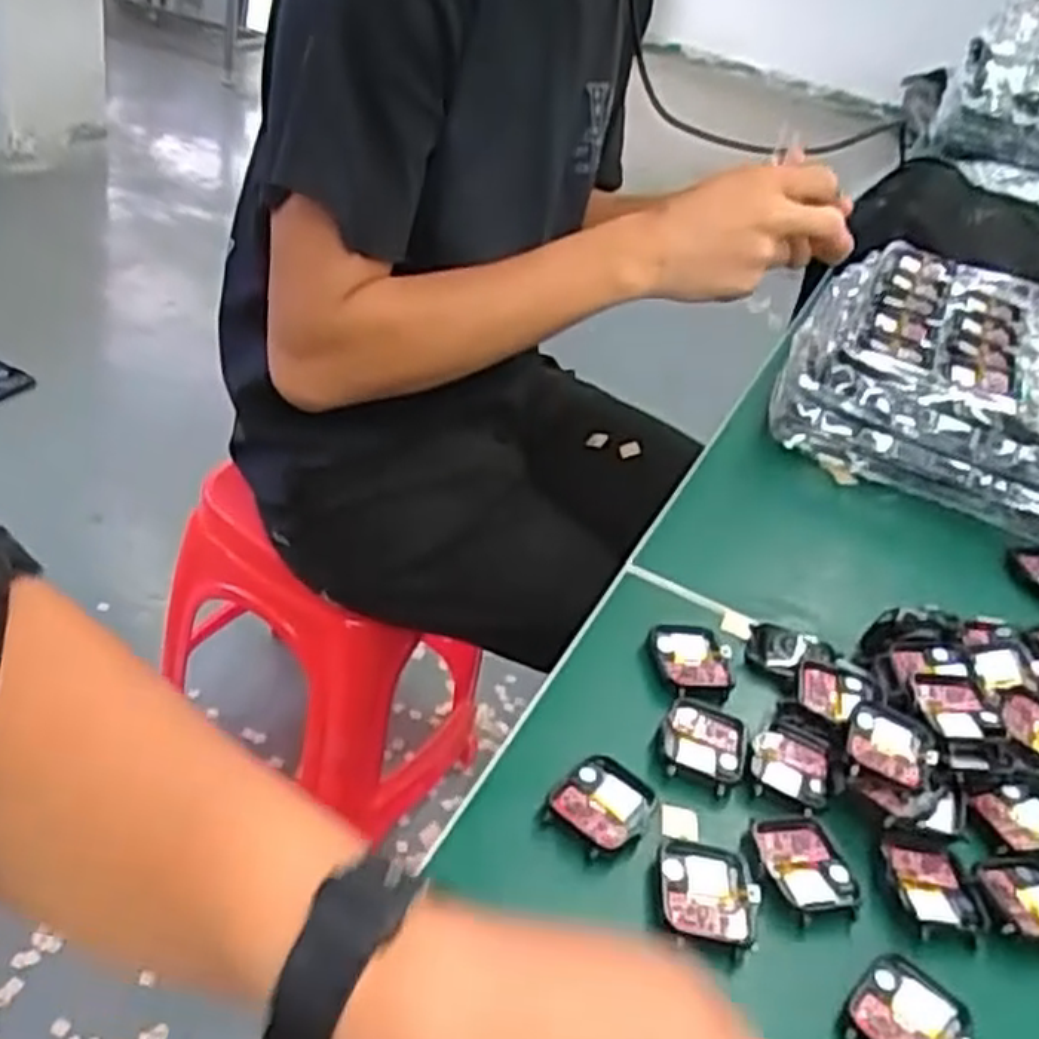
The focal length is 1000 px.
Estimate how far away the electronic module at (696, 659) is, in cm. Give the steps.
Edges: (649, 655), (732, 655)
True span ~ 4.2 cm
Apparent span = 732 - 649 = 83 px
Distance from the camera = focal length * true span / apparent span = 1000 * 4.2 / 83 = 50.6 cm
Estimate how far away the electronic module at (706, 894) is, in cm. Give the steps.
Edges: (735, 853), (735, 963)
True span ~ 4.3 cm
Apparent span = 963 - 853 = 110 px
Distance from the camera = focal length * true span / apparent span = 1000 * 4.3 / 110 = 39.1 cm
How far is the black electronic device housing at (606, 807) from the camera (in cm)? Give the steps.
Edges: (567, 773), (638, 841)
True span ~ 4.1 cm
Apparent span = sqrt((638 - 567)**2 + (841 - 773)**2) = 98 px
Distance from the camera = focal length * true span / apparent span = 1000 * 4.1 / 98 = 41.8 cm
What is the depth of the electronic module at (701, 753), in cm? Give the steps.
Edges: (660, 727), (745, 766)
True span ~ 4.3 cm
Apparent span = sqrt((745 - 660)**2 + (766 - 727)**2) = 94 px
Distance from the camera = focal length * true span / apparent span = 1000 * 4.3 / 94 = 45.7 cm
